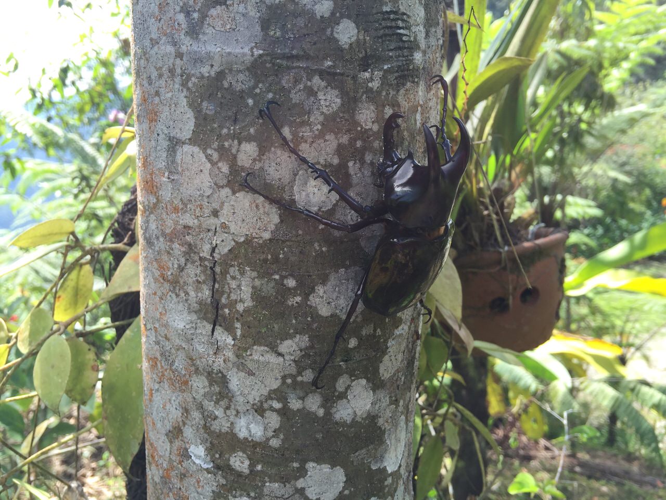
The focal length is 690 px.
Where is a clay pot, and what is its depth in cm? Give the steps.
Pixel: (511, 292)
Edge pixels: (475, 338), (564, 230)
Apparent span = sqrt((564 - 475)^2 + (338 - 230)^2) = 140 px
Real span ≈ 12.1 cm
Depth = focal length * real span / apparent span = 690 * 12.1 / 140 = 59.6 cm
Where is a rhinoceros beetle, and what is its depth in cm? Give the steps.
Pixel: (398, 216)
Edge pixels: (321, 387), (433, 77)
Apparent span = sqrt((433 - 321)^2 + (387 - 77)^2) = 330 px
Real span ≈ 13.9 cm
Depth = focal length * real span / apparent span = 690 * 13.9 / 330 = 29.1 cm
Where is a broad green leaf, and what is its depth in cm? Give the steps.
Pixel: (125, 397)
Edge pixels: (123, 470), (137, 318)
Apparent span = sqrt((137 - 123)^2 + (470 - 318)^2) = 153 px
Real span ≈ 8.7 cm
Depth = focal length * real span / apparent span = 690 * 8.7 / 153 = 39.2 cm
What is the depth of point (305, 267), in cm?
27.5
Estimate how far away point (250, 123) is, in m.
0.267
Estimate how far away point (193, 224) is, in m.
0.280
